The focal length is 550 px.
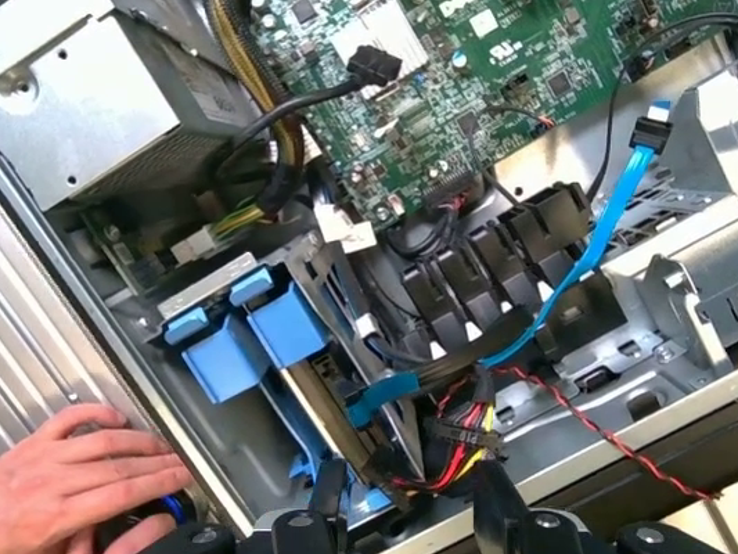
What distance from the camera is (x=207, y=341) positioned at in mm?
219

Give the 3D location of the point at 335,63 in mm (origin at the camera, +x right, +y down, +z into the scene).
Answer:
(-20, -130, 328)

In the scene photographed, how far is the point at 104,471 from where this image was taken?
1.168 ft

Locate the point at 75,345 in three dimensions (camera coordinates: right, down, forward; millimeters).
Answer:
(-213, 50, 395)

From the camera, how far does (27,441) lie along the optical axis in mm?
370

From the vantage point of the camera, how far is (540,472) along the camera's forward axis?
0.215 meters

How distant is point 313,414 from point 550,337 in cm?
12.0

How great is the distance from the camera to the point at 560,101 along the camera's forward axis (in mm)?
330

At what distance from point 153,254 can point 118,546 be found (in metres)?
0.224

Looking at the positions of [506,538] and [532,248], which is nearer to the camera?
[506,538]

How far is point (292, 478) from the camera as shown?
280 millimetres

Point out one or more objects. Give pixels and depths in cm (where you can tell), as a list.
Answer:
- power supply [81, 83]: 19.0 cm
- blue SATA cable [604, 231]

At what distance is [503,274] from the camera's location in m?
0.274

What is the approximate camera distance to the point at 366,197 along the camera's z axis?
344mm

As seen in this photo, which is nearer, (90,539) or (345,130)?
(345,130)

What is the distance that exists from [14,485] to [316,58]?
1.067ft

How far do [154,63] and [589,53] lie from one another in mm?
251

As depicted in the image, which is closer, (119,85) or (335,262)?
(119,85)
